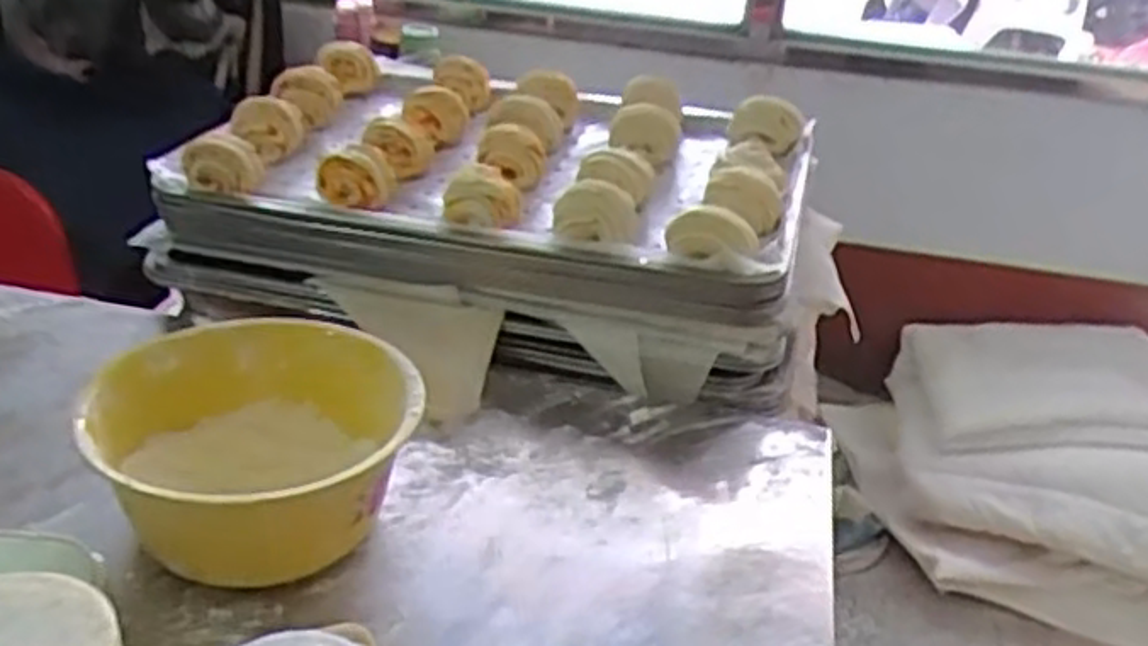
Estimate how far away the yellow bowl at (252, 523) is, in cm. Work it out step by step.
Edge pixels: (73, 419), (421, 419)
Physical size ≈ 22.5 cm
Apparent size = 421 − 73 = 348 px
Focal length ≈ 1070 px
Depth = focal length × physical size / apparent size = 1070 × 22.5 / 348 = 69.2 cm
